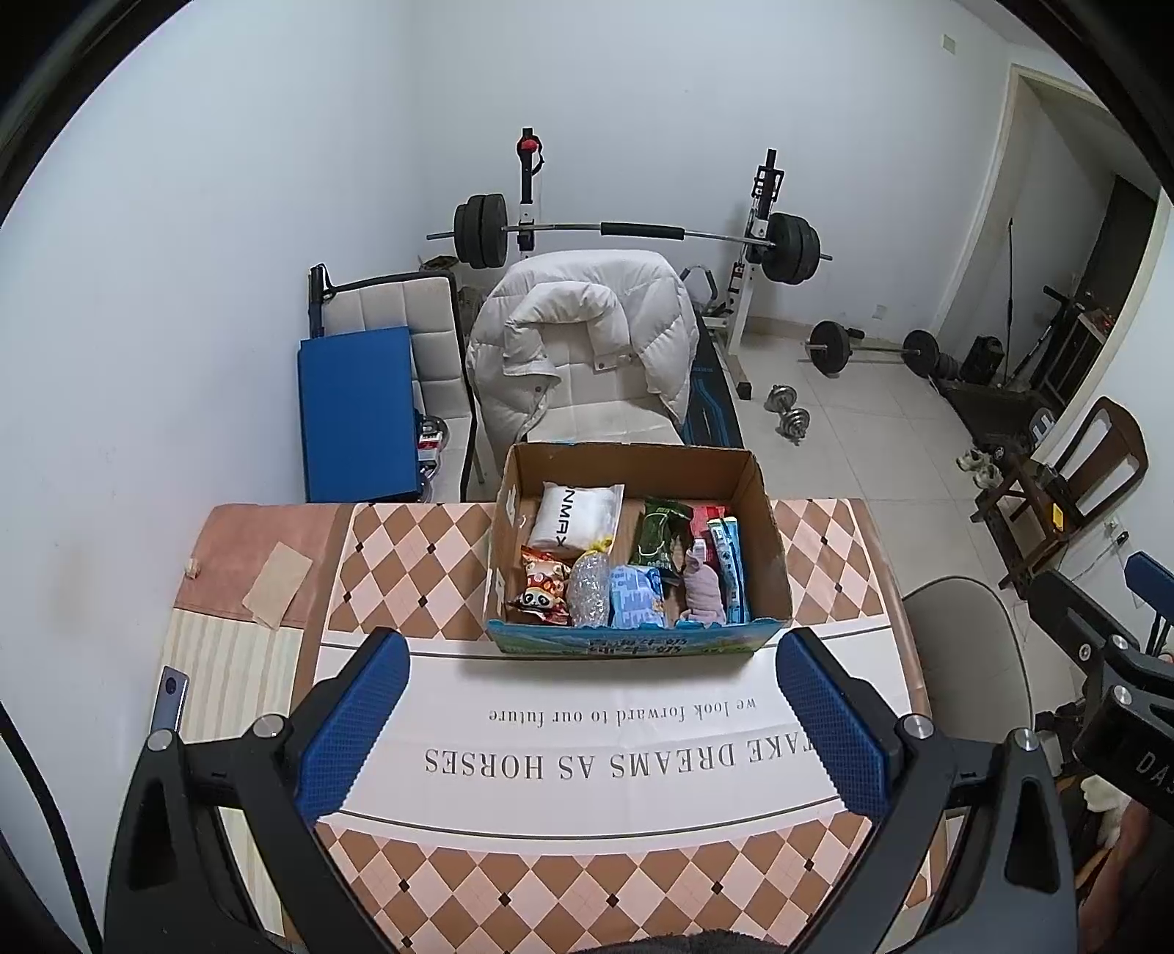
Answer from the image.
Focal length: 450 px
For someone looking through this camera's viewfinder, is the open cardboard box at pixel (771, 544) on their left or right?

Right.

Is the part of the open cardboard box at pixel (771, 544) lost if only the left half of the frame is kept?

Yes.

